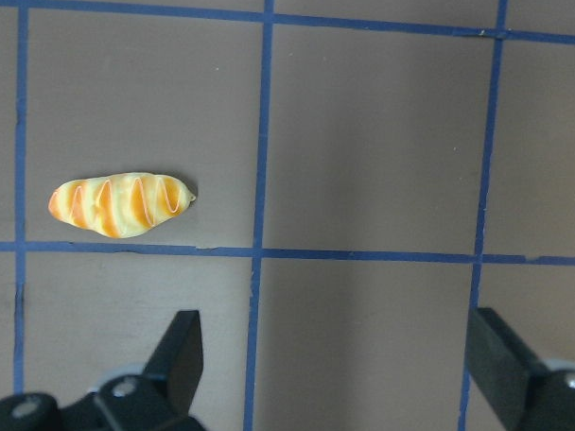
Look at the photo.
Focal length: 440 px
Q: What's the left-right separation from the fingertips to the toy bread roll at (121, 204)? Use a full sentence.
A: The left/right displacement of the toy bread roll at (121, 204) relative to the tool tip is 18.7 cm left.
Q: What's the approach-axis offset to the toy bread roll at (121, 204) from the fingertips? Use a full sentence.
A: Counting only the direction the gripper points, the toy bread roll at (121, 204) is ahead of the jaw tips by 25.7 cm.
